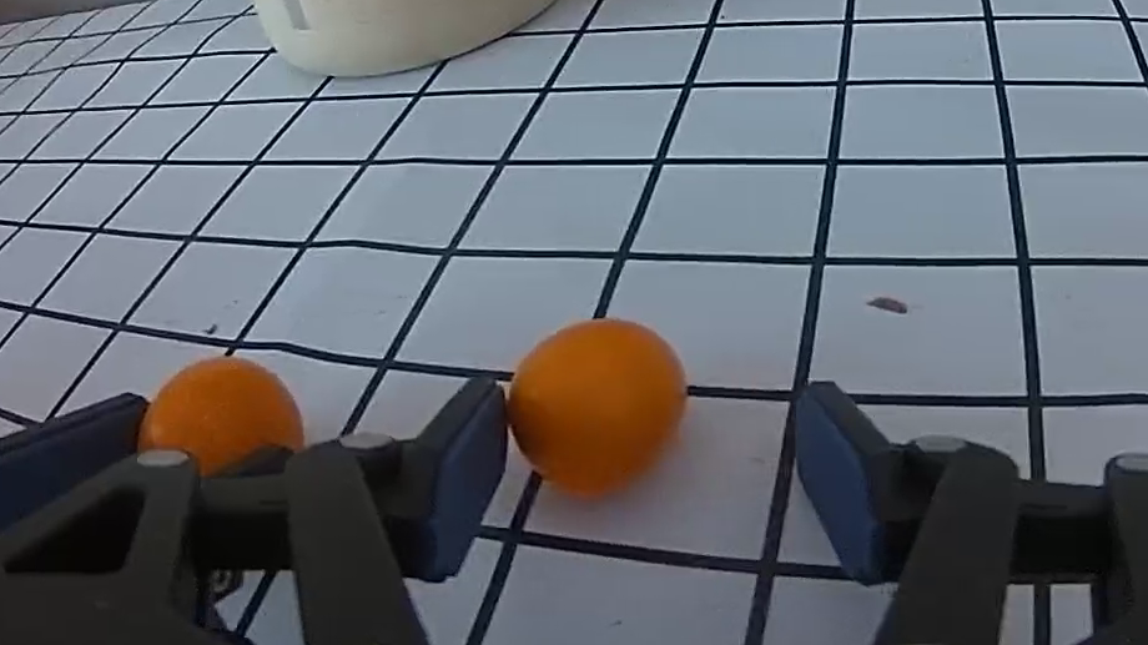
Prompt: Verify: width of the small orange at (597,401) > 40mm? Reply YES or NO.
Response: NO

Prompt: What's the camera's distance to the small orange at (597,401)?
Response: 13.7cm

